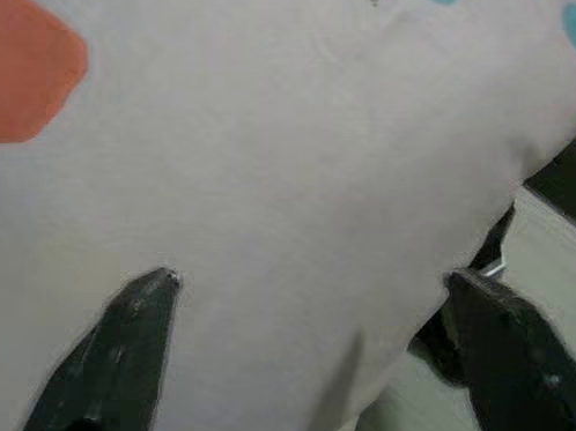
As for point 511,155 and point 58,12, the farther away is point 511,155.
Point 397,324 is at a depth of 148 millimeters.
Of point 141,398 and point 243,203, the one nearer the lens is point 141,398.
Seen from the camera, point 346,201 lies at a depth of 145 millimeters.
